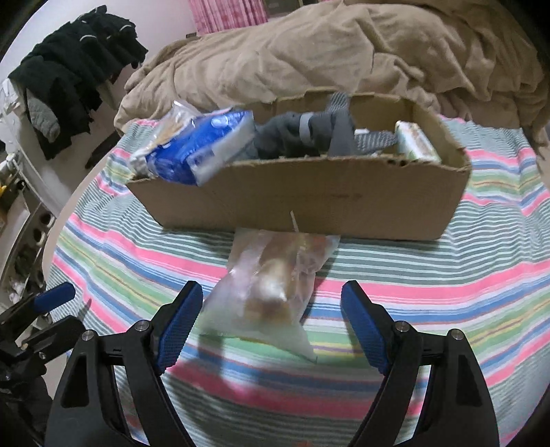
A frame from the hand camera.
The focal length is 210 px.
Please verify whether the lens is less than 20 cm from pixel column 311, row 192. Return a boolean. true
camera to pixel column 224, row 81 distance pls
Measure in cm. 33.9 cm from the camera.
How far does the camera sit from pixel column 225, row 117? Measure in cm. Its depth is about 11.2 cm.
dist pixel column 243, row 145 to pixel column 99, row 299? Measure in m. Somewhere around 0.207 m.
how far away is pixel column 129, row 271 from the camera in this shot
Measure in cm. Close to 17.1 cm.
